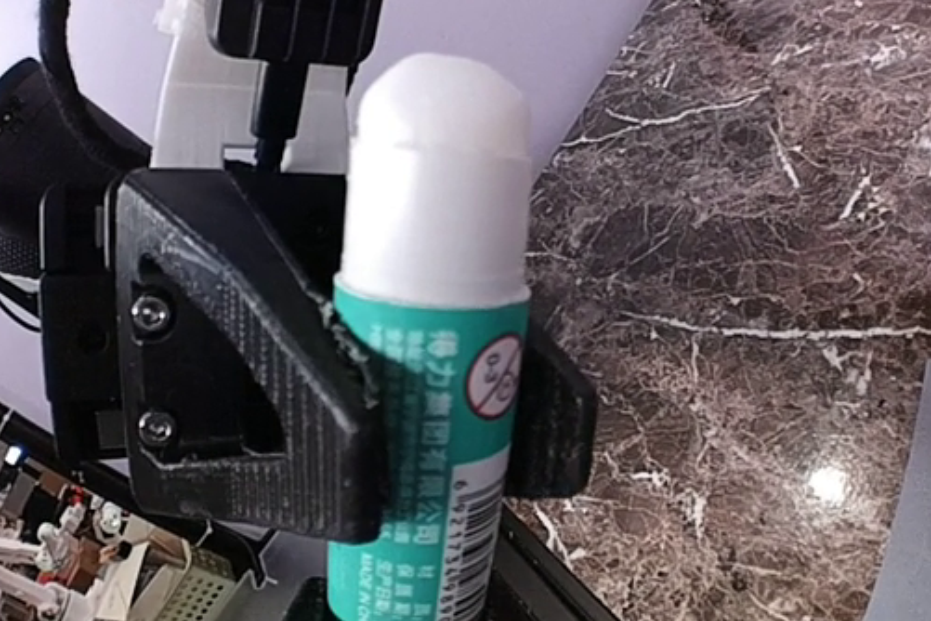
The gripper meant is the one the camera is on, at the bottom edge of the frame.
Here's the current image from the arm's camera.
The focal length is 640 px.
> what sideways move puts the gripper in line with the green glue stick?
I'd say 0.3 cm right.
> Identify whether the end effector should move up or down in the wrist image to point at the green glue stick.
The gripper should go up.
> What up/down adjustment of the end effector, in its own frame, centers it on the white cap @ [441, 171]?
6.9 cm up relative to the gripper axis.
> How far sideways must you move the gripper to be aligned with the white cap @ [441, 171]?
Just about 0.4 cm right.
